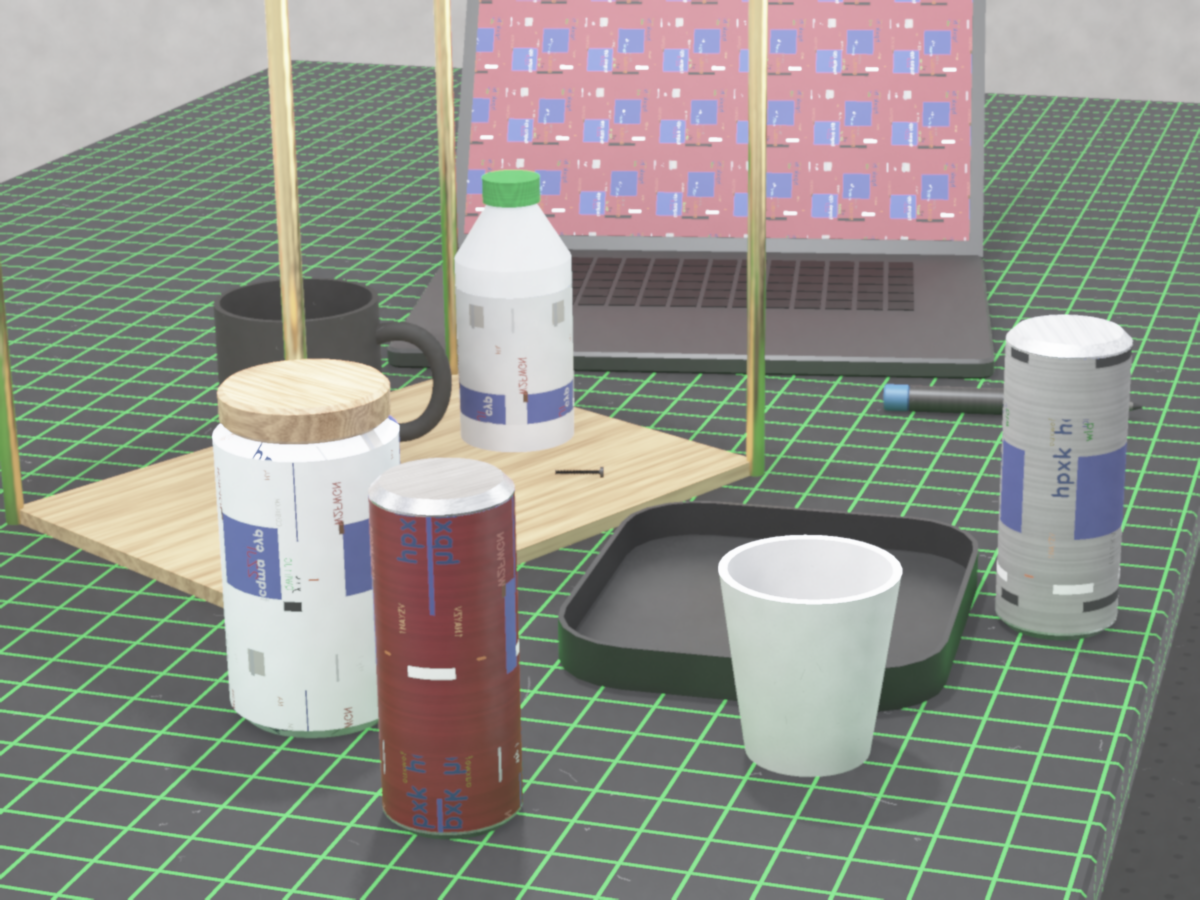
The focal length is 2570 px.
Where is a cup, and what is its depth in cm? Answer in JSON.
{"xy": [809, 648], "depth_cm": 96.8}
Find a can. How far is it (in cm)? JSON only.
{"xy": [447, 646], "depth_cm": 92.0}
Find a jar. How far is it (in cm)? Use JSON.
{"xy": [301, 541], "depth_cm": 99.9}
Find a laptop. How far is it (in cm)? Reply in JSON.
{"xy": [677, 179], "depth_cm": 171.8}
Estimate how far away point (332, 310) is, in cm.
132.7
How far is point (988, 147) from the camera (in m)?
2.04
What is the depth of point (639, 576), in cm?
118.5
